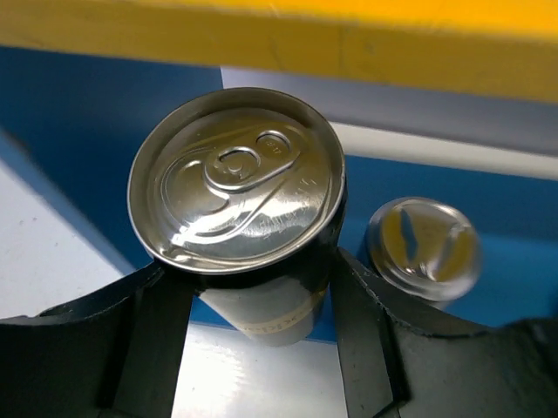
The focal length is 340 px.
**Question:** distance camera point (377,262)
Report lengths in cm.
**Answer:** Approximately 16.6 centimetres.

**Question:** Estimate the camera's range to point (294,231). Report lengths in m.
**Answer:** Approximately 0.087 metres.

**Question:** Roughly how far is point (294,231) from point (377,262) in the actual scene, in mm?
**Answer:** Approximately 93 millimetres.

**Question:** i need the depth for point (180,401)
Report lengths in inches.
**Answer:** Approximately 10.5 inches.

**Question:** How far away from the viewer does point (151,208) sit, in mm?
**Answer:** Approximately 93 millimetres.

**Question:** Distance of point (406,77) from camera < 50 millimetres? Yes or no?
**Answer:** No.

